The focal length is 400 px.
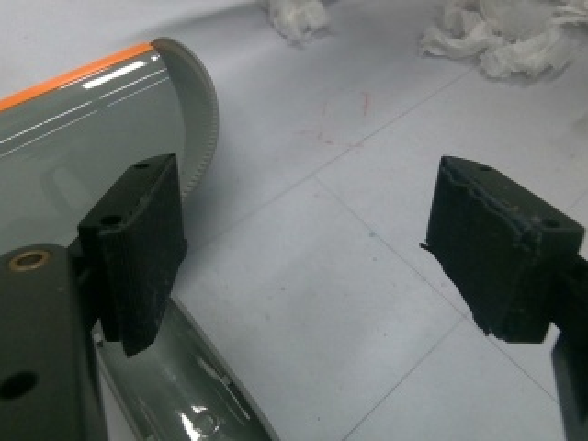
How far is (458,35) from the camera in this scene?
262 millimetres

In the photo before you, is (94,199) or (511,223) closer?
(511,223)

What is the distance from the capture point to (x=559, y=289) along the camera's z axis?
2.95 inches

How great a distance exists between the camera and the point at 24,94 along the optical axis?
210mm

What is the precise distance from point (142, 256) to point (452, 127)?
0.188m

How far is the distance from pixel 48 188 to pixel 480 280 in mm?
187

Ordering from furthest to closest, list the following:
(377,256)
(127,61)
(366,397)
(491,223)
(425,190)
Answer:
(127,61)
(425,190)
(377,256)
(366,397)
(491,223)

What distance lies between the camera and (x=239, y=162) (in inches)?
7.80

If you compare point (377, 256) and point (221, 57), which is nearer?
point (377, 256)

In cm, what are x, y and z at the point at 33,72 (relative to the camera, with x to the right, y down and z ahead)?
(-15.3, -8.7, 22.7)

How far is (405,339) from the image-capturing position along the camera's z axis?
155 millimetres

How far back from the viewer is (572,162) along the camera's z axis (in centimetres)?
20.6

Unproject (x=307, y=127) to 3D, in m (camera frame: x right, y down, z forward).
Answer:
(0.007, -0.050, 0.213)

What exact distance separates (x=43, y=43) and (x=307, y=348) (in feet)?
0.803

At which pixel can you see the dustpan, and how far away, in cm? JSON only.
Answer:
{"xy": [22, 175], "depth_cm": 18.7}

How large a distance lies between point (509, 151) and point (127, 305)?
7.92 inches

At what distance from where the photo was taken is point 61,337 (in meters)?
0.057

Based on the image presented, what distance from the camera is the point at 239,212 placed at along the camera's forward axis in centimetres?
18.3
